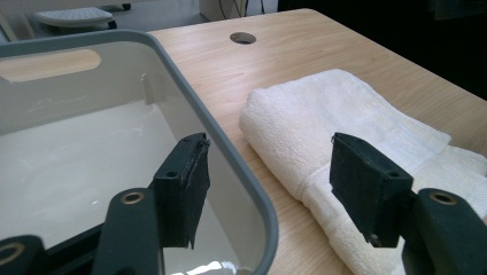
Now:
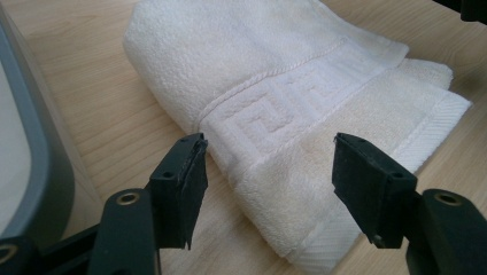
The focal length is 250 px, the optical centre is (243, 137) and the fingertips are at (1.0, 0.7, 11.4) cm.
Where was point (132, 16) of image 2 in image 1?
[251, 100]
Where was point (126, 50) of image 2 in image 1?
[243, 122]
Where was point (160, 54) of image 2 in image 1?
[275, 131]
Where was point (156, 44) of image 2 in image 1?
[272, 123]
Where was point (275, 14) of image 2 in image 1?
[347, 103]
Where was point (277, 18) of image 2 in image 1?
[349, 107]
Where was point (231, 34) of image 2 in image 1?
[324, 121]
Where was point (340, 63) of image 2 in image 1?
[399, 147]
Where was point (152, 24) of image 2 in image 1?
[268, 109]
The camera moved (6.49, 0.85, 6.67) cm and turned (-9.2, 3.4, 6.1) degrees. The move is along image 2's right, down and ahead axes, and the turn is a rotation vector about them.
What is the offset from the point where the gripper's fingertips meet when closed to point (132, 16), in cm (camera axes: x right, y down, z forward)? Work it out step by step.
In image 1: (251, 100)
Lens distortion: small
Corrected for the turn = (251, 100) rotated by (9.2, -3.4, -6.1) degrees = (230, 58)
Parallax in x = 230 - 132 = 98 px
Pixels from centre = 230 - 243 = -13 px
Depth = (focal length * move right - pixels from centre * move ahead) / parallax = (250 * 6.49 - (-13) * 6.67) / 98 = (1622.5 - (-86.71)) / 98 = 1709.21 / 98 = 17.4 cm
Right of the camera = (x - centre x) * depth / focal length = (132 - 243) * 17.4 / 250 = -7.7 cm
Down from the camera = (y - centre y) * depth / focal length = (16 - 137) * 17.4 / 250 = -8.4 cm
From the fingertips = (right, down, depth) - fingertips = (-7.7, -8.4, 17.4) - (1.0, 0.7, 11.4) = (-8.7, -9.1, 6.0) cm
Is that point where the fingertips would close? no
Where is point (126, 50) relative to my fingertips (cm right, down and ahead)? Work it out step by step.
In image 1: (243, 122)
Lens distortion: small
Corrected for the turn = (243, 122) rotated by (9.2, -3.4, -6.1) degrees = (224, 82)
Parallax in x = 224 - 126 = 98 px
Pixels from centre = 224 - 243 = -19 px
Depth = (focal length * move right - pixels from centre * move ahead) / parallax = (250 * 6.49 - (-19) * 6.67) / 98 = (1622.5 - (-126.73)) / 98 = 1749.23 / 98 = 17.8 cm
Right of the camera = (x - centre x) * depth / focal length = (126 - 243) * 17.8 / 250 = -8.3 cm
Down from the camera = (y - centre y) * depth / focal length = (50 - 137) * 17.8 / 250 = -6.2 cm
From the fingertips = (right, down, depth) - fingertips = (-8.3, -6.2, 17.8) - (1.0, 0.7, 11.4) = (-9.3, -6.9, 6.4) cm
Is that point where the fingertips would close? no
